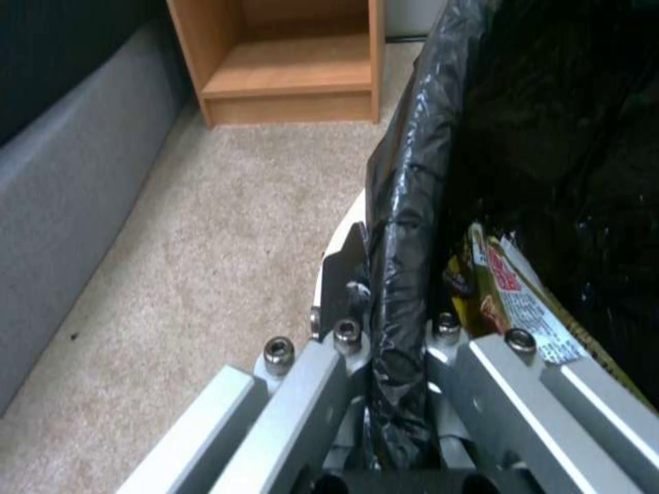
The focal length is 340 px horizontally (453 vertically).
What's the camera's distance to the point at (156, 246) in cm?
Answer:
about 56.9 cm
What's the camera's distance to the point at (257, 244) in cm?
Answer:
about 54.2 cm
What's the camera's distance to the point at (185, 221) in cm?
Answer:
about 59.6 cm
What's the camera's distance to the point at (296, 202) in cm?
Answer:
about 58.6 cm
What's the camera's distance to the point at (388, 95) in cm?
Answer:
about 74.3 cm
